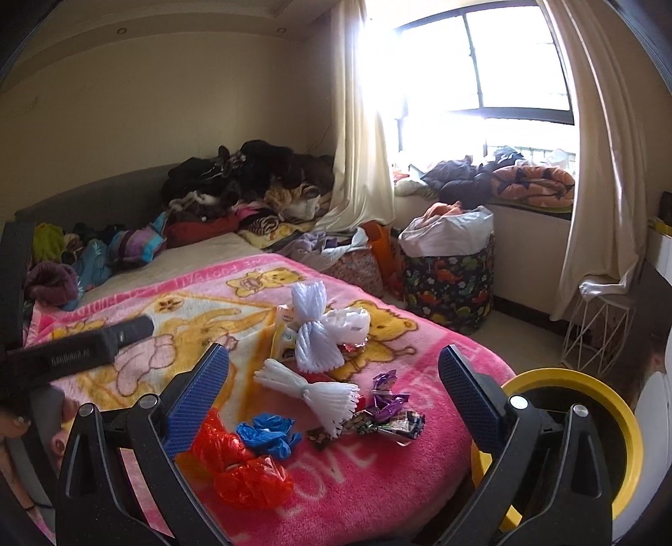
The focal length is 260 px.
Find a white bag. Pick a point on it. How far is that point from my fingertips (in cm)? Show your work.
Where the fingertips would meet: pixel (336, 346), depth ≈ 12.9 cm
White bag: pixel (349, 321), depth ≈ 33.8 cm
Forward = object depth − fingertip depth = 33.8 − 12.9 = 20.9 cm
Right of the fingertips ≈ 1.8 cm
Down from the fingertips ≈ 2.5 cm
Straight-line distance = √(forward² + right² + down²) = √(20.9² + 1.8² + 2.5²) = 21.1 cm
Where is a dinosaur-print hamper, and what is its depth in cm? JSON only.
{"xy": [450, 269], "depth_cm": 111.1}
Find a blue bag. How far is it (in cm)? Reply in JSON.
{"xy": [267, 433], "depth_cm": 20.9}
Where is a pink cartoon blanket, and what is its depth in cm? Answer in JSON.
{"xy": [345, 475], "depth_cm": 20.0}
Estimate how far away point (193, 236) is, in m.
1.408
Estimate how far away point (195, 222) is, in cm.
144.1
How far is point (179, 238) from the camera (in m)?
1.333
